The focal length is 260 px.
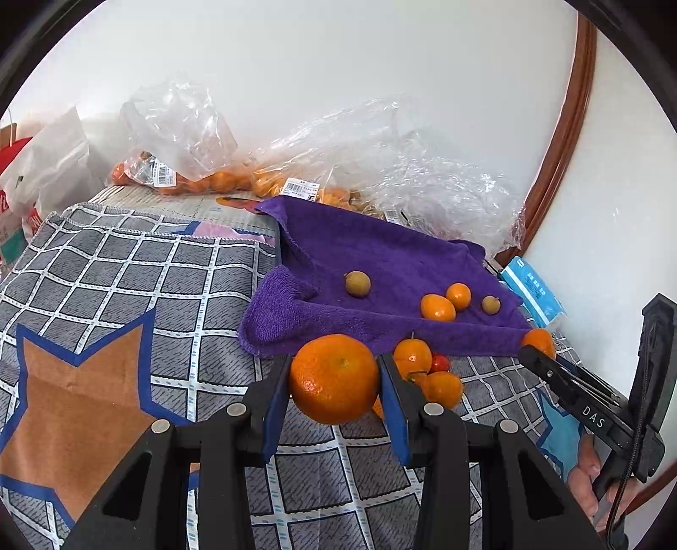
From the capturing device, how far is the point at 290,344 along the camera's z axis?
0.557ft

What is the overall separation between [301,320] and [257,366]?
0.041 meters

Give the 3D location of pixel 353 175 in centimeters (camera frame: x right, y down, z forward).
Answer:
(3.2, -19.6, 39.8)

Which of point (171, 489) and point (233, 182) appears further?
point (233, 182)

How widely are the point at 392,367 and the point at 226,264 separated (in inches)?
6.93

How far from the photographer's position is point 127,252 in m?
0.186

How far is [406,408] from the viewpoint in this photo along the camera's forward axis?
0.076 meters

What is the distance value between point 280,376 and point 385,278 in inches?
8.84

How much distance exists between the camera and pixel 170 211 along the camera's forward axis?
257 mm

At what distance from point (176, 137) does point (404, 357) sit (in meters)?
0.300

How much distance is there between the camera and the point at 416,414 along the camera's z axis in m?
0.072

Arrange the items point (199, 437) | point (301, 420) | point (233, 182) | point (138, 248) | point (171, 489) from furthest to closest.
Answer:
1. point (233, 182)
2. point (138, 248)
3. point (301, 420)
4. point (199, 437)
5. point (171, 489)

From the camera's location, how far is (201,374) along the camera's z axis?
13.4cm

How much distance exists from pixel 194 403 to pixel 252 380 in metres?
0.039

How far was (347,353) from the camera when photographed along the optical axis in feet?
0.337

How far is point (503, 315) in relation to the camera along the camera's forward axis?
315 millimetres

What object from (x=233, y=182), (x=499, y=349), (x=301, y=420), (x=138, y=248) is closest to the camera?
(x=301, y=420)

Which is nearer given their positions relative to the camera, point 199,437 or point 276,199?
point 199,437

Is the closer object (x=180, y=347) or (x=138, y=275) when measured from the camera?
(x=180, y=347)

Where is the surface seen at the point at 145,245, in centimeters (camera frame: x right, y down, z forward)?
(-18.3, -4.7, 20.1)

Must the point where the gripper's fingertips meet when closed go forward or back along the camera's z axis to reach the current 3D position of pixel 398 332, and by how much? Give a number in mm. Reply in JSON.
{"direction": "forward", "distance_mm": 60}

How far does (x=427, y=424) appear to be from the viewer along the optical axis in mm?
68

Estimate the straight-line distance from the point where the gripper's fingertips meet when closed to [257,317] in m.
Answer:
0.065

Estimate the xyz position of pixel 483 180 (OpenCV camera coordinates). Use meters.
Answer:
(0.221, -0.167, 0.313)

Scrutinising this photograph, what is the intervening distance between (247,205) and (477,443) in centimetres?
36.3

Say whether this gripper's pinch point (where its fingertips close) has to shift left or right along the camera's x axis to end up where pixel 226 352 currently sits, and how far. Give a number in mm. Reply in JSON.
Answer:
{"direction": "left", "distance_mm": 68}

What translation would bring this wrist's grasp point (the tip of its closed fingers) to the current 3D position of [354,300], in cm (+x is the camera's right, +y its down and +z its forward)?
(1.9, -2.9, 11.3)
